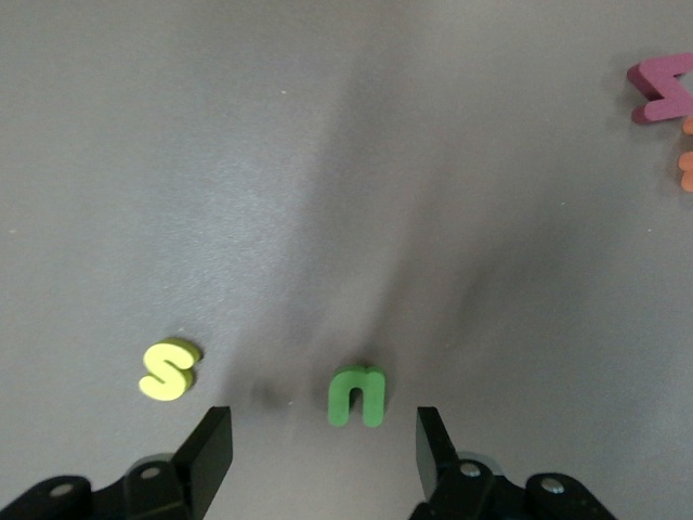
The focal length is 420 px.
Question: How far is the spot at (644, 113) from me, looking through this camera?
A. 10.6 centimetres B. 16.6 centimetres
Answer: B.

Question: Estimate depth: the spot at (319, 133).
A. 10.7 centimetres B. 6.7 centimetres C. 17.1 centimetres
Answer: C.

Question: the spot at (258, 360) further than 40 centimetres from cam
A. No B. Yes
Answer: A.

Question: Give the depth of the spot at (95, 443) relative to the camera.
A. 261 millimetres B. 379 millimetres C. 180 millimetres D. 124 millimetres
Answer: C.

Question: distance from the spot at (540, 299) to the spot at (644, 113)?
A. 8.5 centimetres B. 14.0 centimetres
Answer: A.

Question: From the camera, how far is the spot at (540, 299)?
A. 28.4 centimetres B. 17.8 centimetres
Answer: B.

